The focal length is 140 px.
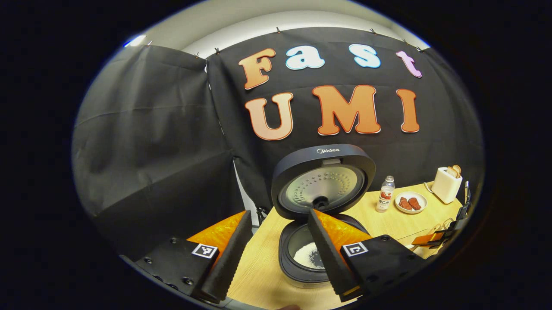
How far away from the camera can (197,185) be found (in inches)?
27.13

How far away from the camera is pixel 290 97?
0.73m

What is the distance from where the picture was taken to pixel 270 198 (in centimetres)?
119.7

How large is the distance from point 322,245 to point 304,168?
154mm

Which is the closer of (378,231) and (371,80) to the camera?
(378,231)

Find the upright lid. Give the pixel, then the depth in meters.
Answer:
(323, 181), 0.275 meters

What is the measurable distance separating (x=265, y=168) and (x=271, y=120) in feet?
1.37

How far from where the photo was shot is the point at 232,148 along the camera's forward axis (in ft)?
3.46

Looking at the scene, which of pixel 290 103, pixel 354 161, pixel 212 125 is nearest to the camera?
pixel 354 161

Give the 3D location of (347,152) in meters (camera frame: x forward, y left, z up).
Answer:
(0.203, -0.117, 0.009)

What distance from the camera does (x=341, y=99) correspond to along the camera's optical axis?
60.9 cm

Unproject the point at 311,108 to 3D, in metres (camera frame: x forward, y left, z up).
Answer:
(0.701, -0.198, 0.304)

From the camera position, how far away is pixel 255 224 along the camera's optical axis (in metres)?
1.34

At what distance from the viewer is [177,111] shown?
0.63 metres

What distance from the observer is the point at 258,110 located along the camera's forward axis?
2.824 feet

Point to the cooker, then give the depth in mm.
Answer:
(308, 254), 288 mm

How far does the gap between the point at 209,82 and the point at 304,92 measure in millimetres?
832

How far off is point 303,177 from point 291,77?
73.5 cm

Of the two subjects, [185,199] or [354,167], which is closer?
[354,167]
